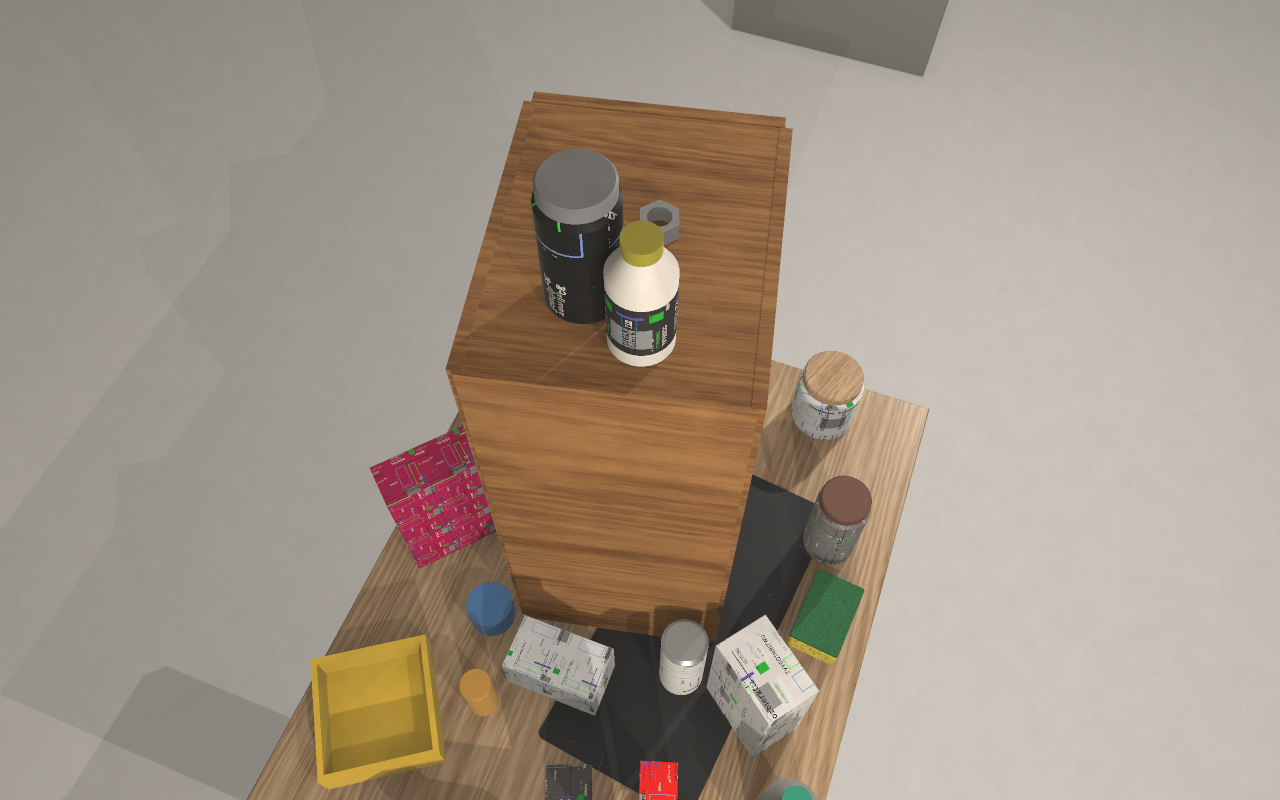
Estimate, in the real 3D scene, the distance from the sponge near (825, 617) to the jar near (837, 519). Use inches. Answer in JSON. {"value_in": 5.2}
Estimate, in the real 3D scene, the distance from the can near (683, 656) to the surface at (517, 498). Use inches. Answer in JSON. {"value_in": 11.6}
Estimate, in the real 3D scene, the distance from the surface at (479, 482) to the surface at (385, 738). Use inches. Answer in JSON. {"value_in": 12.7}
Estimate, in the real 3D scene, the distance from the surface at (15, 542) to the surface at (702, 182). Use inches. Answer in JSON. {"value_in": 78.4}
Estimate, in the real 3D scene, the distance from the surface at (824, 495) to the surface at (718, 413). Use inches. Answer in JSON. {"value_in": 18.8}
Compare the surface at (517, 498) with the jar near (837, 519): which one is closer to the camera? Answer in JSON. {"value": "surface at (517, 498)"}
